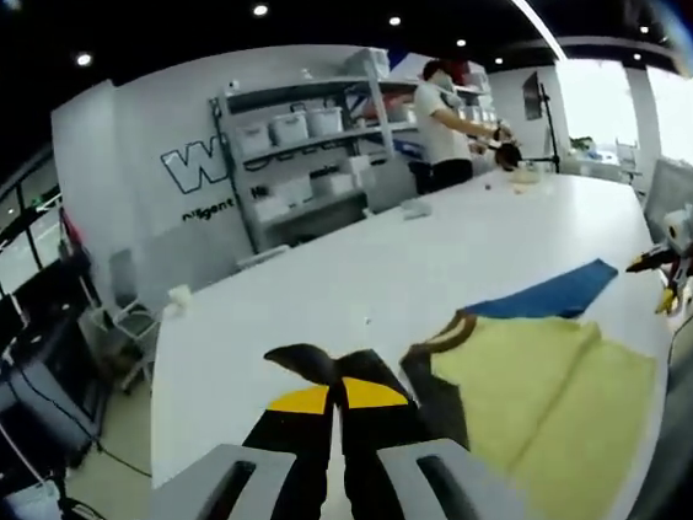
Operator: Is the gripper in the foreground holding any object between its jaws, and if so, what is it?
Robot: The gripper is not holding any object.
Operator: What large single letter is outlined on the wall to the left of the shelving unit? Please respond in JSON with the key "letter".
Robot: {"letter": "W"}
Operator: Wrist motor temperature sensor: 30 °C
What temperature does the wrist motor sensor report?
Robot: 30 °C
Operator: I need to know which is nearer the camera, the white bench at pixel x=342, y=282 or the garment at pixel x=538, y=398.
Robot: The garment is nearer.
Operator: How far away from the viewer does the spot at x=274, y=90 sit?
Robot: Close to 182.7 cm.
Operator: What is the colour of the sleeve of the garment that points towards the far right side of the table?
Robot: Blue
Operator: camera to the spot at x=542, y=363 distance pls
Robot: 28.6 cm.
